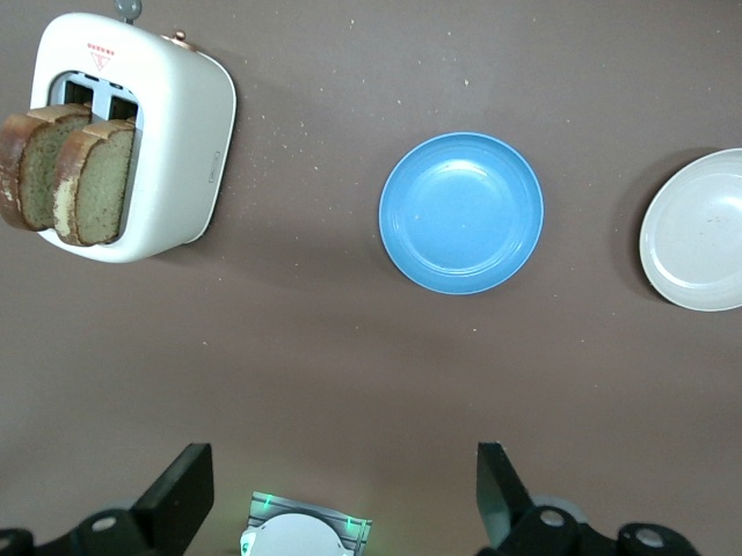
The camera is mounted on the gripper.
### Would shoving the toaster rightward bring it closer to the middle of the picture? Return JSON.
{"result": "yes"}

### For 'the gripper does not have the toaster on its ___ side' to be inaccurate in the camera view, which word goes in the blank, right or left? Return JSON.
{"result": "left"}

